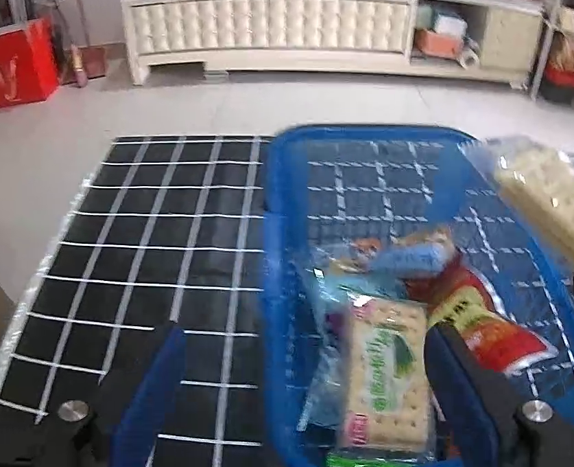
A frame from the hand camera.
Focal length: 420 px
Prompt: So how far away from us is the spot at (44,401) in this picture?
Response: 28.6 centimetres

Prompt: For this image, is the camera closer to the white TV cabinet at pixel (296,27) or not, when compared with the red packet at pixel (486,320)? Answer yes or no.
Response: No

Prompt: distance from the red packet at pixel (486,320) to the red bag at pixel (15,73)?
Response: 193.3 centimetres

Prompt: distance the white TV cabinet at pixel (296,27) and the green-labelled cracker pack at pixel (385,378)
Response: 149.8 centimetres

